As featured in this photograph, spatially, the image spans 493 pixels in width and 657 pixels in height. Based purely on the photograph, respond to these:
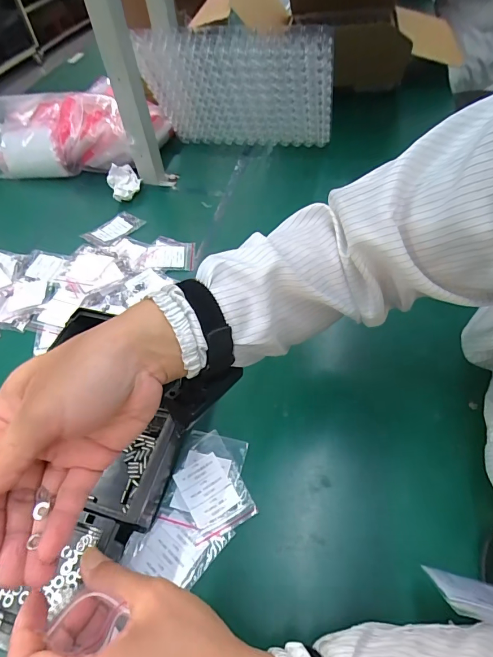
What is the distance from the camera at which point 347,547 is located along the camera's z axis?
0.364 metres

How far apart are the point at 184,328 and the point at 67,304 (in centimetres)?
37.5

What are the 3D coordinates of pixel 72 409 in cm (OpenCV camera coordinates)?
(-9.7, 4.5, 21.1)

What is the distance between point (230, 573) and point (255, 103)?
2.304ft

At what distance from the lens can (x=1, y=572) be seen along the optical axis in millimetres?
219

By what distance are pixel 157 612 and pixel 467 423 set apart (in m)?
0.361

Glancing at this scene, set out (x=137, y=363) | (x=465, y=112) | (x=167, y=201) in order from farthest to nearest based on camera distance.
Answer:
1. (x=167, y=201)
2. (x=465, y=112)
3. (x=137, y=363)

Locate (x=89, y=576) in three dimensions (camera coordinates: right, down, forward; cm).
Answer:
(-10.7, 16.9, 25.8)

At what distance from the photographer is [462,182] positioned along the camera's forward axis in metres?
0.254

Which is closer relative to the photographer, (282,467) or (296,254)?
(296,254)

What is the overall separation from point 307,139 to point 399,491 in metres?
0.643

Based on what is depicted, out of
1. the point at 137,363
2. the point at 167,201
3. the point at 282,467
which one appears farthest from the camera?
the point at 167,201

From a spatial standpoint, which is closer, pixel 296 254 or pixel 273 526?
pixel 296 254

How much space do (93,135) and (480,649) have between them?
0.860 meters

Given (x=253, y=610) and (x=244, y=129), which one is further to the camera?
(x=244, y=129)

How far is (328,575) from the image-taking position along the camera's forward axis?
0.354 m

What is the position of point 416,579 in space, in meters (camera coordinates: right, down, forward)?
(0.154, 0.227, 0.344)

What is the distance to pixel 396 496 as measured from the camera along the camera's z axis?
0.384m

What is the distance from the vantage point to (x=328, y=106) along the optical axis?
0.660 meters

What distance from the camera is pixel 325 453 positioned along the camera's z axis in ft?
1.364

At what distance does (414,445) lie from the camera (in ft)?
1.362

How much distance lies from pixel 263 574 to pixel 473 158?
0.383m

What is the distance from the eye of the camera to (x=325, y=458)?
0.413 meters
